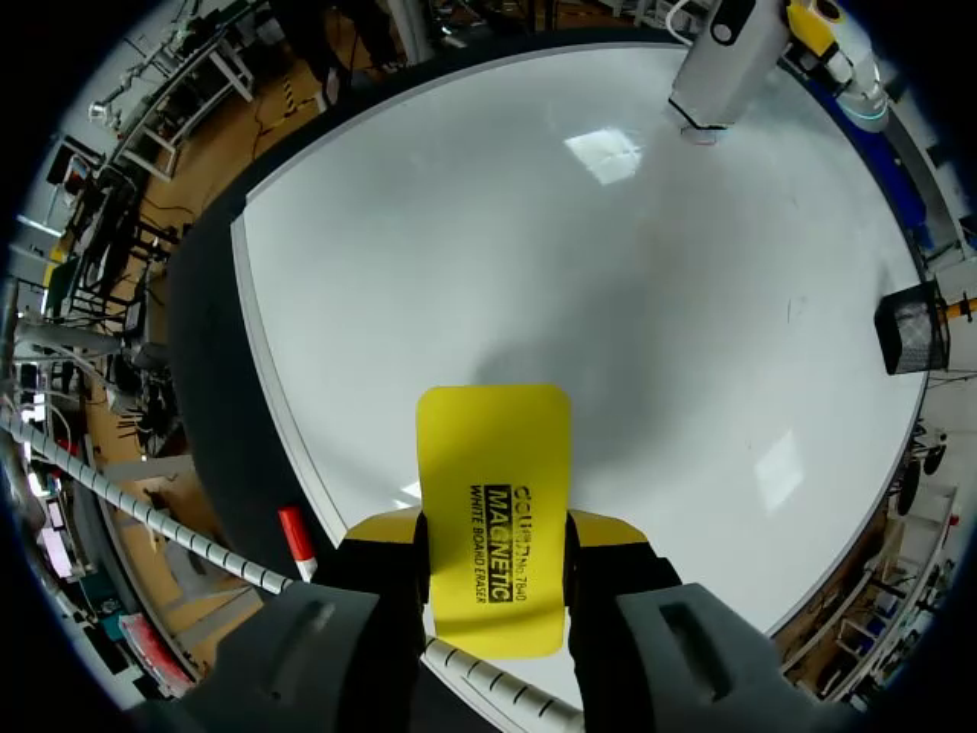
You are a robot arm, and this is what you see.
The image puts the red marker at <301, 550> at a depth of 16 cm.
